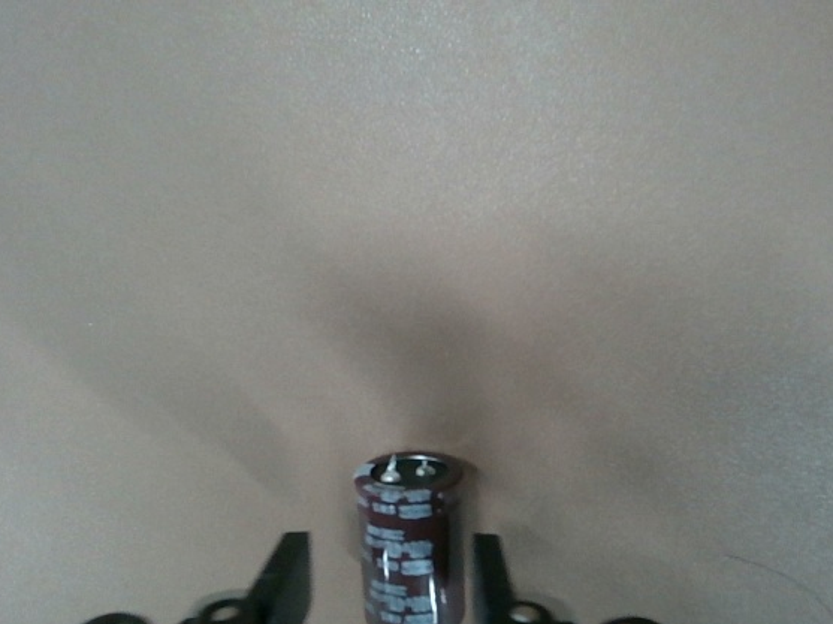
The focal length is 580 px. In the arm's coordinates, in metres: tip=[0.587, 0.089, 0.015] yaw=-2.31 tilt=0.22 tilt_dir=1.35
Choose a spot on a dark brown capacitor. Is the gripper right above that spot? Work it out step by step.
Dark brown capacitor: at (413, 548)
Going straight down, the gripper lands at: (388, 584)
Gap right in the image ≈ 0.010 m
Gap up in the image ≈ 0.019 m
Image right, in the arm's axes = (cos(yaw), sin(yaw)) = (cos(-2.31), sin(-2.31)) = (-0.674, -0.739)
Image up, in the arm's axes = (-sin(yaw), cos(yaw)) = (0.739, -0.674)
Move = gap right * image right + gap up * image up = 0.010 * (-0.674, -0.739) + 0.019 * (0.739, -0.674) = (0.007, -0.020) m
Target = tip + move = (0.587, 0.089) + (0.007, -0.020) = (0.594, 0.069) m
Length of the move = sqrt(0.007^2 + (-0.020)^2) = 0.021 m
Lined up (within 0.02 m)? 0.021 >= 0.02, so no
